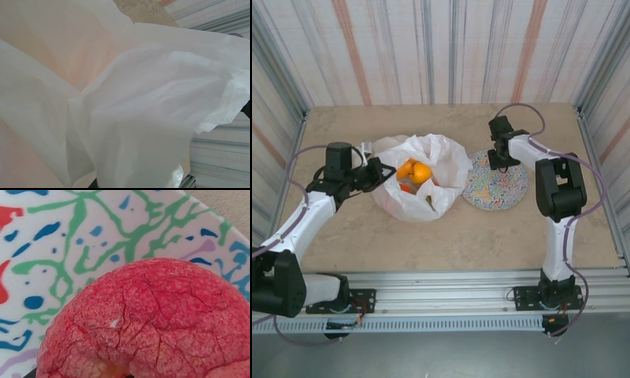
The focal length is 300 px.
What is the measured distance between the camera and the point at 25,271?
0.100 metres

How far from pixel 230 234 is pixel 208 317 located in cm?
4.2

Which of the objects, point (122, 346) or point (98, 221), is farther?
point (98, 221)

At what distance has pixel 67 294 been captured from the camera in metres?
0.102

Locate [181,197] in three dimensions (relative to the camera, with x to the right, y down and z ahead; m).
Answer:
(0.018, -0.028, 0.091)

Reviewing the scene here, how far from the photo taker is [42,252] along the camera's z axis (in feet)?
0.325

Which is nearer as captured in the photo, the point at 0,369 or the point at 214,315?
the point at 214,315

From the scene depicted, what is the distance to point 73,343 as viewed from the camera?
0.069m

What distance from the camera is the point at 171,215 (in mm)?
95

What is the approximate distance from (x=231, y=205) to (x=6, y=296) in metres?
0.084

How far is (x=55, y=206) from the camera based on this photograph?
9.5 centimetres

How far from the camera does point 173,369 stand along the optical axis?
2.39 inches

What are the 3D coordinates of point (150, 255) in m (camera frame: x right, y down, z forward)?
(0.009, -0.010, 0.100)

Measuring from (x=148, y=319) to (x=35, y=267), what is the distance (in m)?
0.051

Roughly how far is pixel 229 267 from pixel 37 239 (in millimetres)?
65

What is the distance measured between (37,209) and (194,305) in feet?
0.196

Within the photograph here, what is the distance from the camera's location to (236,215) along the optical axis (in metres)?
0.106

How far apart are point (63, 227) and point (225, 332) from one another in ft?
0.201

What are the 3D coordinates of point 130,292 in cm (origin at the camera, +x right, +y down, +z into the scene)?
(0.1, 0.2, 6.8)

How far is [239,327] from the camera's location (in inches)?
2.50

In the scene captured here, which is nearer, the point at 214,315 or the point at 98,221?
the point at 214,315
